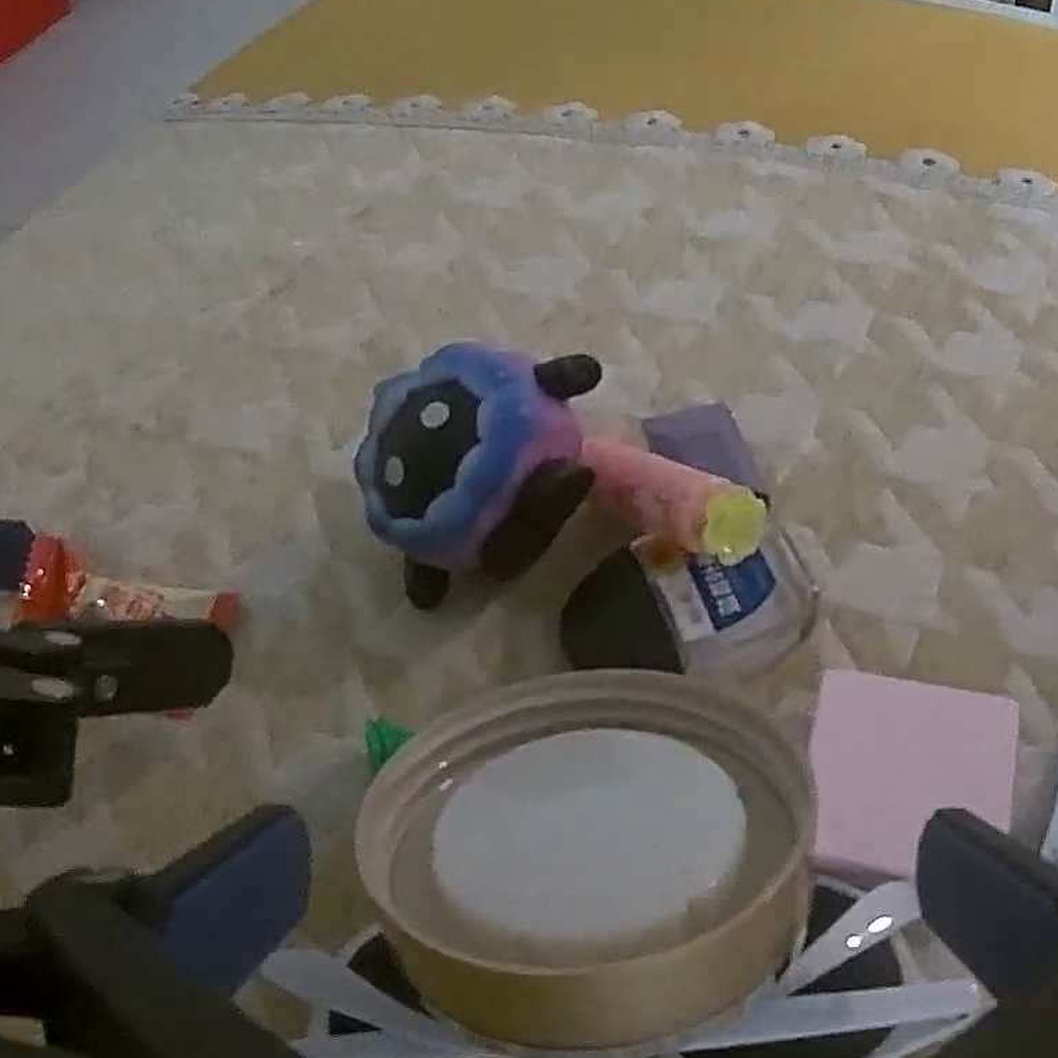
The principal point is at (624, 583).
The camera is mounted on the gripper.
1. Give the position of the purple plush toy in the camera frame (x right, y down, z forward), in inches.
(-1.2, -0.9, 8.2)
2. quick one: x, y, z of the pink tube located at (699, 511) from the camera in inches? axes x right, y down, z forward.
(0.6, -0.5, 8.2)
